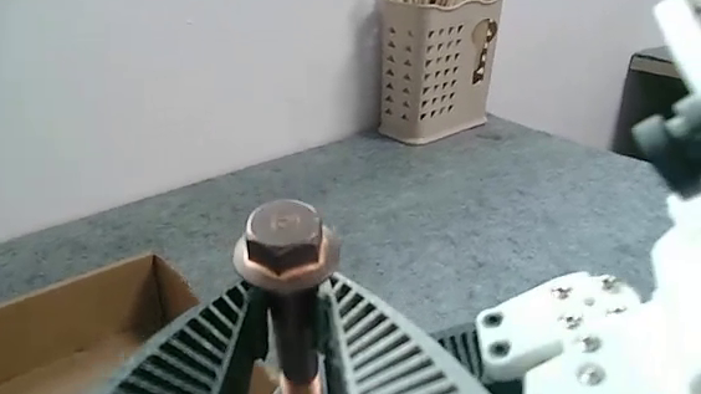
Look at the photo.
I need the actual distance from the beige holder at (438, 56) to the copper bolt at (285, 241), not the on-screen one.
Around 557 millimeters.
Any idea how wide the beige holder is?
132 millimeters wide.
